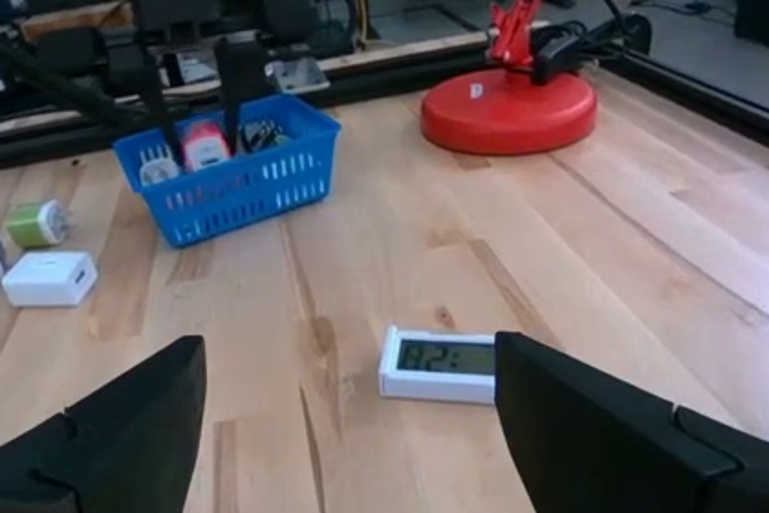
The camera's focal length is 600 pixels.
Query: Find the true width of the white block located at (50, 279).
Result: 3.7 centimetres
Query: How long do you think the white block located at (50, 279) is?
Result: 5.7 centimetres
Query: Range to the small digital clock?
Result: 27.7 centimetres
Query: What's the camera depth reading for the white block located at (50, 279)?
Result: 38.1 centimetres
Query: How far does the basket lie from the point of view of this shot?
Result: 41.4 centimetres
